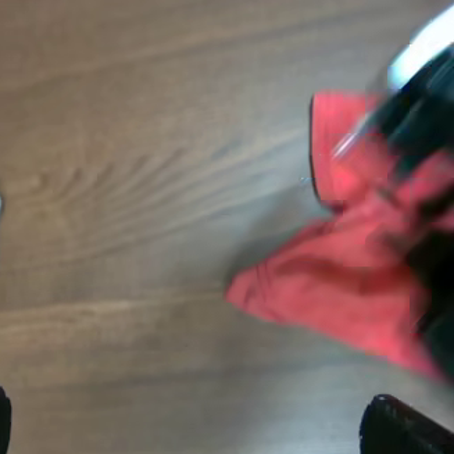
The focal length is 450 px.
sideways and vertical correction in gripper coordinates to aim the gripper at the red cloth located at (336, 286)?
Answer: right 116 mm, then down 108 mm
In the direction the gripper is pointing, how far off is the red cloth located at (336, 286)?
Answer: 234 mm
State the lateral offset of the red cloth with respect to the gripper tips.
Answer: right 116 mm
